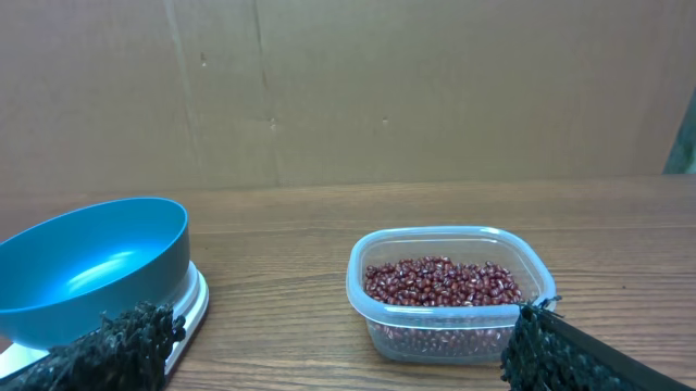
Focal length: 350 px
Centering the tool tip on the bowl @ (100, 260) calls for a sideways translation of 10 in to the left.
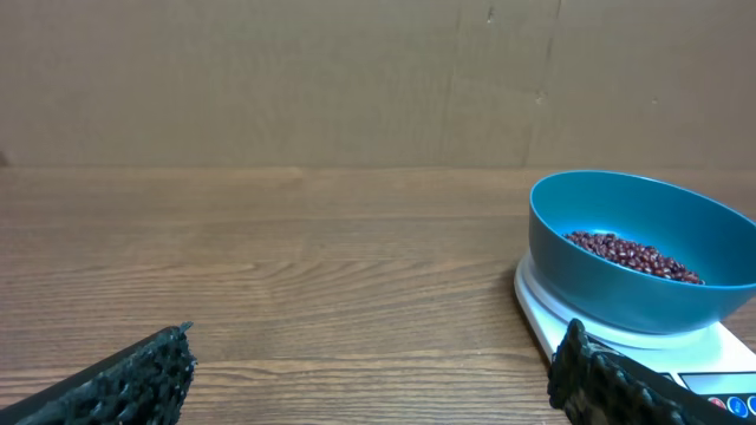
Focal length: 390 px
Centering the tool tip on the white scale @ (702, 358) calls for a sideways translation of 9 in to the right.
